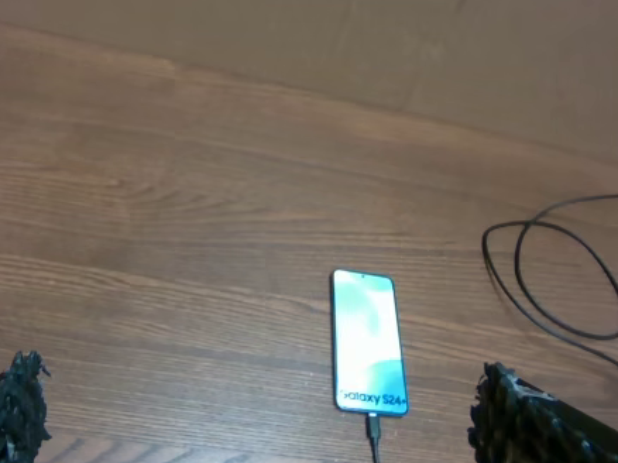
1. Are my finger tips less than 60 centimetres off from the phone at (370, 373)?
Yes
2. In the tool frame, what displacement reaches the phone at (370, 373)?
Right: 10.6 centimetres, down: 26.4 centimetres, forward: 28.5 centimetres
